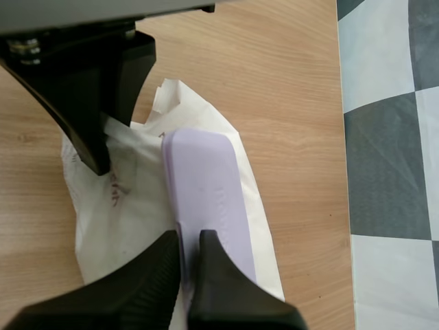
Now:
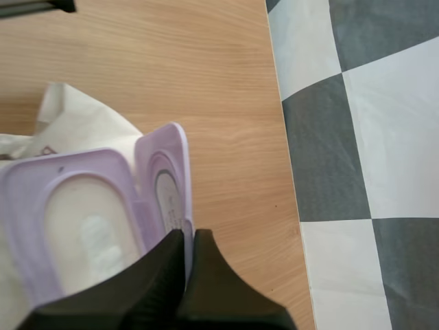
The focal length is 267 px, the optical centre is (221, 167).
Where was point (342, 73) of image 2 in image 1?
[415, 92]
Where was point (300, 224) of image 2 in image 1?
[351, 236]
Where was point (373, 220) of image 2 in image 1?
[433, 242]
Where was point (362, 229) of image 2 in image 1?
[420, 249]
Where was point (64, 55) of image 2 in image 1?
[165, 50]
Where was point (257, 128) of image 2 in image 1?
[320, 138]
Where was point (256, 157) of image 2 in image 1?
[316, 165]
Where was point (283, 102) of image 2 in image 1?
[345, 114]
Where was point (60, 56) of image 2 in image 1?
[162, 50]
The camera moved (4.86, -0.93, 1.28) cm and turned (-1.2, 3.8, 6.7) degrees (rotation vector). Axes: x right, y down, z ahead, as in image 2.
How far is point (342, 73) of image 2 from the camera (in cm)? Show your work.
In image 1: (415, 92)
Lens distortion: small
Without the rotation = (415, 92) rotated by (1.2, -3.8, -6.7) degrees = (381, 69)
Disparity in x = 381 − 342 = 39 px
Pixels from centre = 381 − 221 = 160 px
Depth = (focal length × move right − pixels from centre × move ahead) / disparity = (267 × 4.86 − 160 × 1.28) / 39 = (1297.62 − 204.8) / 39 = 1092.82 / 39 = 28.0 cm
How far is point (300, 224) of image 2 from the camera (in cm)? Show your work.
In image 1: (351, 236)
Lens distortion: small
Without the rotation = (351, 236) rotated by (1.2, -3.8, -6.7) degrees = (336, 214)
Disparity in x = 336 − 300 = 36 px
Pixels from centre = 336 − 221 = 115 px
Depth = (focal length × move right − pixels from centre × move ahead) / disparity = (267 × 4.86 − 115 × 1.28) / 36 = (1297.62 − 147.2) / 36 = 1150.42 / 36 = 32.0 cm
